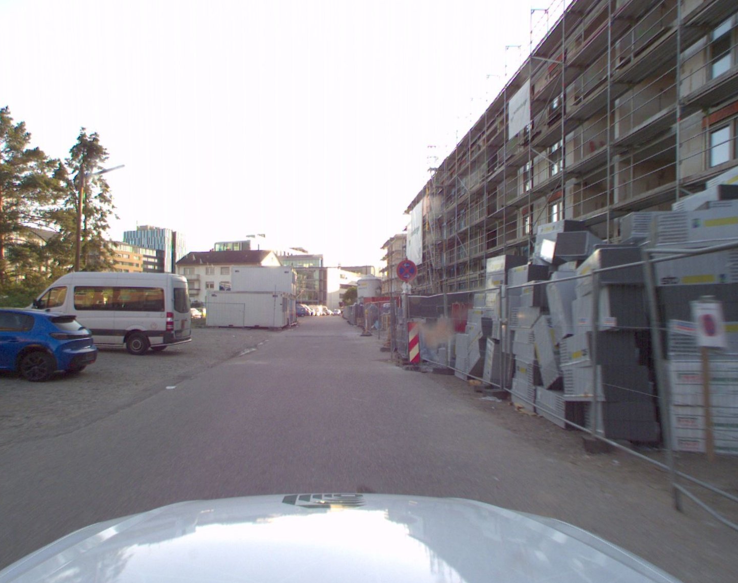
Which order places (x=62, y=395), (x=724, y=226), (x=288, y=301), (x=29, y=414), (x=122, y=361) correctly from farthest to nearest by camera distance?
(x=288, y=301)
(x=122, y=361)
(x=62, y=395)
(x=29, y=414)
(x=724, y=226)

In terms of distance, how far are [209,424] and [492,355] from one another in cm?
553

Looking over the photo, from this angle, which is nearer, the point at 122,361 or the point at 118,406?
the point at 118,406

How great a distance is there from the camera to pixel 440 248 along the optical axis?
43.0 metres

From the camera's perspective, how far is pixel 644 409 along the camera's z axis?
673 cm

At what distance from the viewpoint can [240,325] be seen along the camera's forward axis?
125 feet

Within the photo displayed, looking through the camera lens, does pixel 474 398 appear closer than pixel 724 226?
No

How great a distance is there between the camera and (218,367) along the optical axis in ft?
44.3

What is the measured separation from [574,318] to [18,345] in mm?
10032

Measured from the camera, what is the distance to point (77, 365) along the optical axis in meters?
10.1

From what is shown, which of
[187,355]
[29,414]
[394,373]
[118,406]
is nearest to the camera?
[29,414]

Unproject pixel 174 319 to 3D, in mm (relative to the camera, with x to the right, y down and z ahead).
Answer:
(-6249, 900, 15113)

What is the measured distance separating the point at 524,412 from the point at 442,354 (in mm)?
5963

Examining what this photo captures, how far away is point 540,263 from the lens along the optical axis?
1056 centimetres

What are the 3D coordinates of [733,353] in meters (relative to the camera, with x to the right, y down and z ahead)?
(3.81, 0.66, 5.69)

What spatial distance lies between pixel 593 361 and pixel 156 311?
1297 centimetres

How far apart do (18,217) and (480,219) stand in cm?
3982

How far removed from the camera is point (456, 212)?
37926 millimetres

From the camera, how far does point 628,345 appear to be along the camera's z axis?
6.01 meters

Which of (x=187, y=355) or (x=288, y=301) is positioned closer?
(x=187, y=355)

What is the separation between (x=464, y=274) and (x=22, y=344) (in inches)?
1198

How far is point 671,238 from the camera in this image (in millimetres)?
5896

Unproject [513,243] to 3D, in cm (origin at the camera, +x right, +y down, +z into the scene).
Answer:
(675, -221, 2475)
